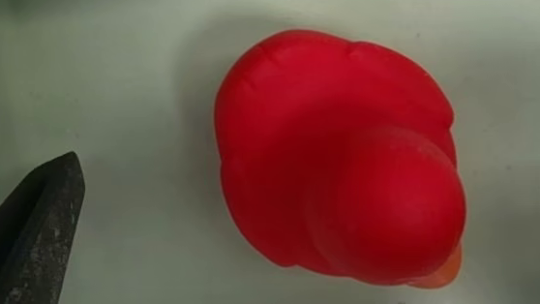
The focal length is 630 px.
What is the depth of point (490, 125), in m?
0.136
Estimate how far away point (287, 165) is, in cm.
11.4
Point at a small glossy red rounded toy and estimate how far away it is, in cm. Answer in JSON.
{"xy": [332, 108], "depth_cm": 11.4}
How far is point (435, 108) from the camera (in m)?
0.122
